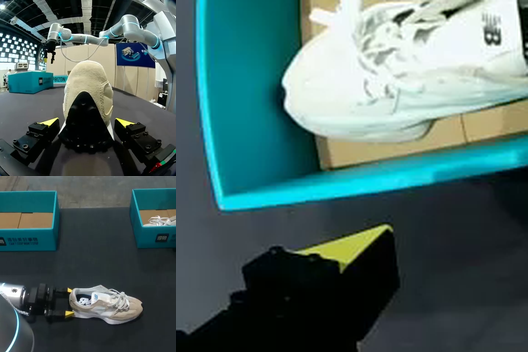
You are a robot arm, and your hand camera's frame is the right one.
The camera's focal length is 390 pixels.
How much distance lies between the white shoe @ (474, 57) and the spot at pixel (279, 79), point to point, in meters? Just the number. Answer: 0.189
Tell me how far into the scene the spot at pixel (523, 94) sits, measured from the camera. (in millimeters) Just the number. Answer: 198
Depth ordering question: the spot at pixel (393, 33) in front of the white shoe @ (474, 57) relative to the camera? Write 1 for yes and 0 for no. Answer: 0
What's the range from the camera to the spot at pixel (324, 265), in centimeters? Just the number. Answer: 9.8
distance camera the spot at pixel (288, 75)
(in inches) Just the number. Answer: 12.1
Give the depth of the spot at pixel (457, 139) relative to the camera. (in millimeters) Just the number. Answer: 312
